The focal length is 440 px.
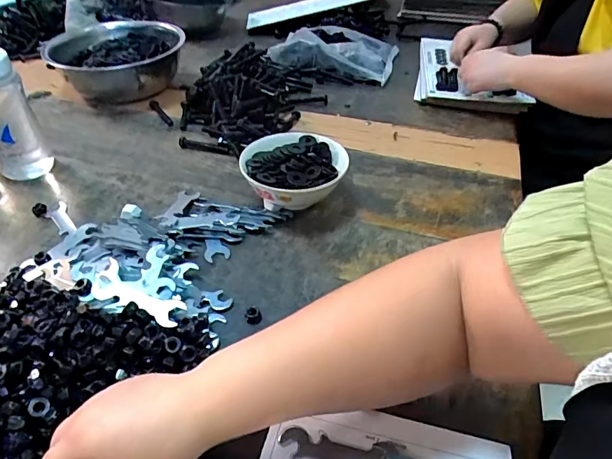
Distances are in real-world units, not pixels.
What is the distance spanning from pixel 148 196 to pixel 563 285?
52.5cm

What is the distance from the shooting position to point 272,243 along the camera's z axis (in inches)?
21.66

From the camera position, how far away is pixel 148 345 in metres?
0.397

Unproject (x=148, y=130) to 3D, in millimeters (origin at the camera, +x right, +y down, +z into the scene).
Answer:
(-271, -171, 764)

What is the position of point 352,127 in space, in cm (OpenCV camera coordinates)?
(8.1, -17.8, 77.4)

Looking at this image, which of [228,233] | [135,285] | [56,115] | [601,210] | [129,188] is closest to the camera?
[601,210]

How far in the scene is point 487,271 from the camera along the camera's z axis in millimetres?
292

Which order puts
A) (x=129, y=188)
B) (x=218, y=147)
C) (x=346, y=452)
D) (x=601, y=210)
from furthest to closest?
(x=218, y=147), (x=129, y=188), (x=346, y=452), (x=601, y=210)

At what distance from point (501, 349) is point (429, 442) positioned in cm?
12.2

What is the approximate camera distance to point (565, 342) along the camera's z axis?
9.58 inches

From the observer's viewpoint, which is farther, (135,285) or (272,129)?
(272,129)

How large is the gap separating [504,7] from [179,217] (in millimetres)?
792

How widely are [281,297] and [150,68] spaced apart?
0.573 meters

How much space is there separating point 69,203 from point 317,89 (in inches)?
20.36

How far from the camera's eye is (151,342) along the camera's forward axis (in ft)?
1.312

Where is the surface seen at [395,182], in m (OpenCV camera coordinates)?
(0.131, -0.070, 0.652)

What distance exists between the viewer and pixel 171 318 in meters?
0.431

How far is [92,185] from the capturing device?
0.630m

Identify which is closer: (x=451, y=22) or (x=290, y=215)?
(x=290, y=215)

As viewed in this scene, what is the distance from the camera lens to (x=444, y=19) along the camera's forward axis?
4.339 feet

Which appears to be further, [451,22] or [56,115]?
[451,22]

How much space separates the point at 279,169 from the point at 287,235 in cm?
8.6

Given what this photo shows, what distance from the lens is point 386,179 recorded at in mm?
655
